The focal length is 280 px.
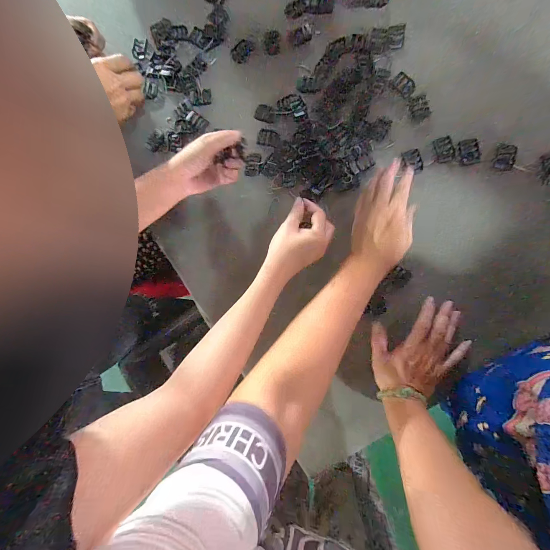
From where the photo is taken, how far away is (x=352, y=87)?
1.463 feet

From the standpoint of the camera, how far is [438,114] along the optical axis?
0.43 meters

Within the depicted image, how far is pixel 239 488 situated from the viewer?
0.620ft

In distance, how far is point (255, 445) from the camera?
0.712ft

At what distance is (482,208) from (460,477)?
358 millimetres

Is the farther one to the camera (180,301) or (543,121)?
(180,301)

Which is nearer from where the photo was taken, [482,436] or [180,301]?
[482,436]

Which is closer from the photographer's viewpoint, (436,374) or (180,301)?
(436,374)

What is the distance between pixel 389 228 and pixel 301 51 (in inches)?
13.66

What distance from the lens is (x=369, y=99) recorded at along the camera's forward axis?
443 millimetres

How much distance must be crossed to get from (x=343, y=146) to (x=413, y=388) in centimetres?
37.8

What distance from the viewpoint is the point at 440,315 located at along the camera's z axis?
1.318 feet

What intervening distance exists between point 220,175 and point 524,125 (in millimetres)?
453

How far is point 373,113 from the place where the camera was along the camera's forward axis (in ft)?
1.45

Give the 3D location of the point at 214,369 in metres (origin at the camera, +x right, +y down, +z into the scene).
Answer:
(-0.072, 0.112, 0.328)

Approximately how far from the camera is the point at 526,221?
0.41 meters

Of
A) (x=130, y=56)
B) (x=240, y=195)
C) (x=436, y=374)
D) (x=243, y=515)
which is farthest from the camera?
(x=130, y=56)

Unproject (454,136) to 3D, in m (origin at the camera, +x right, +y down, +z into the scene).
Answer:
(0.273, -0.211, 0.422)

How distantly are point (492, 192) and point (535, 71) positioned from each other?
0.625ft

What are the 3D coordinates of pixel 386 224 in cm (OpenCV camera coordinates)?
(14.3, -6.5, 35.7)

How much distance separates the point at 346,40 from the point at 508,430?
0.57m

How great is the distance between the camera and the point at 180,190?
412mm

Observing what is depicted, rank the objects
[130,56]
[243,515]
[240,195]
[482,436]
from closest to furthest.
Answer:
[243,515], [482,436], [240,195], [130,56]
